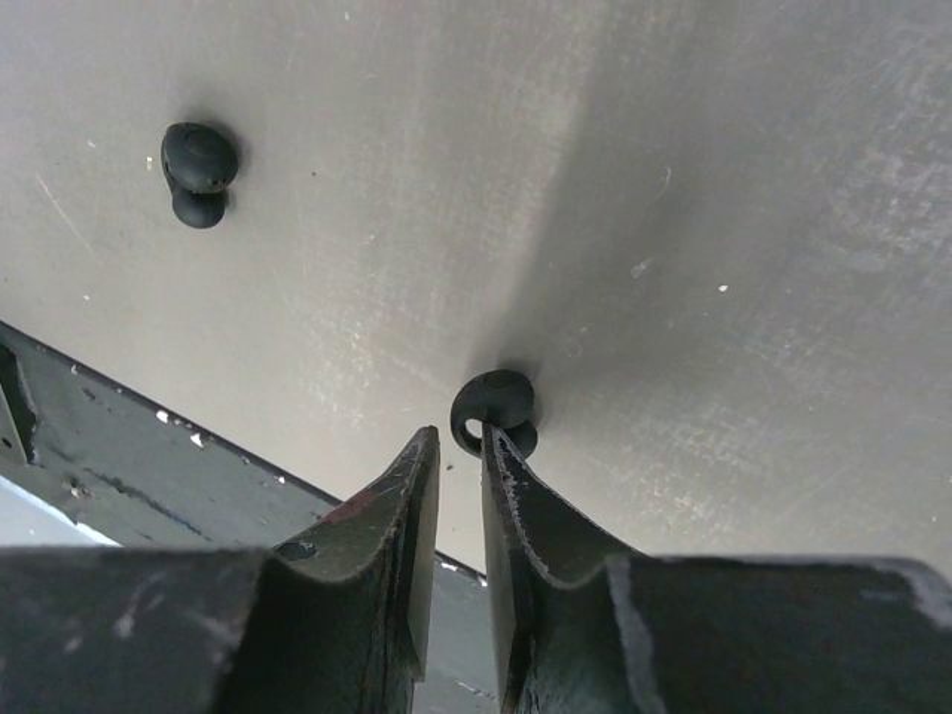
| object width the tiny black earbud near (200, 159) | 0.7in |
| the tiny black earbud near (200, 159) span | 1.0in |
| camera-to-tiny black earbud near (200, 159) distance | 5.5in |
